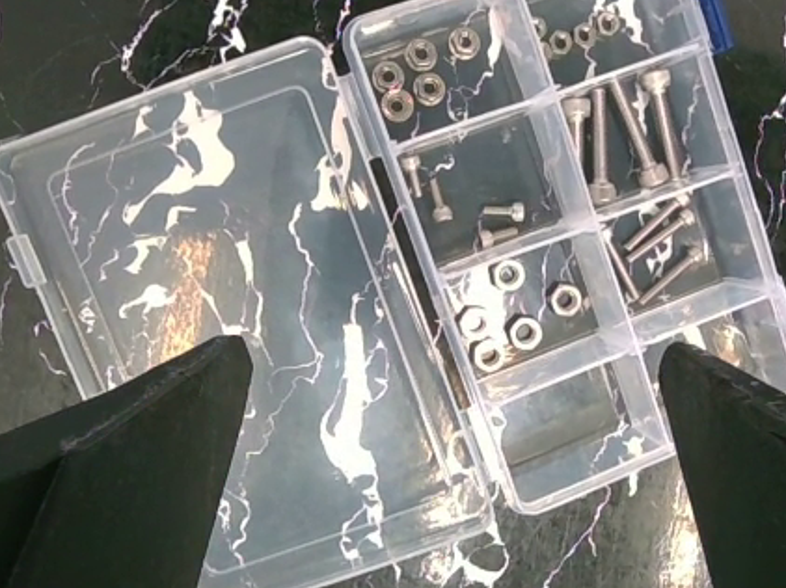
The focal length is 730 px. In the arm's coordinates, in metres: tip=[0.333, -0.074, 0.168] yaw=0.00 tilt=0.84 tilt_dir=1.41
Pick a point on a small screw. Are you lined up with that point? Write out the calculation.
Small screw: pixel (444, 213)
Where the gripper would land if lowered straight down: (393, 297)
Offset right in the picture ≈ 0.021 m
Offset up in the picture ≈ 0.035 m
Picture right, in the arm's axes = (cos(yaw), sin(yaw)) = (cos(0.00), sin(0.00)) = (1.000, 0.000)
Picture up, in the arm's axes = (-sin(yaw), cos(yaw)) = (0.000, 1.000)
Move = offset right × picture right + offset up × picture up = 0.021 × (1.000, 0.000) + 0.035 × (0.000, 1.000) = (0.021, 0.035) m
Target = tip + move = (0.333, -0.074) + (0.021, 0.035) = (0.354, -0.039) m
Length of the move = √(0.021² + 0.035²) = 0.041 m
Lined up (within 0.02 m)? 0.041 ≥ 0.02, so no
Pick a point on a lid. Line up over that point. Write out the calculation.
Lid: pixel (207, 207)
Where the gripper would land if lowered straight down: (393, 297)
Offset right in the picture ≈ -0.074 m
Offset up in the picture ≈ 0.036 m
Picture right, in the arm's axes = (cos(yaw), sin(yaw)) = (cos(0.00), sin(0.00)) = (1.000, 0.000)
Picture up, in the arm's axes = (-sin(yaw), cos(yaw)) = (0.000, 1.000)
Move = offset right × picture right + offset up × picture up = -0.074 × (1.000, 0.000) + 0.036 × (0.000, 1.000) = (-0.074, 0.036) m
Target = tip + move = (0.333, -0.074) + (-0.074, 0.036) = (0.259, -0.038) m
Length of the move = √((-0.074)² + 0.036²) = 0.082 m
Already lined up (within 0.02 m)? 0.082 ≥ 0.02, so no
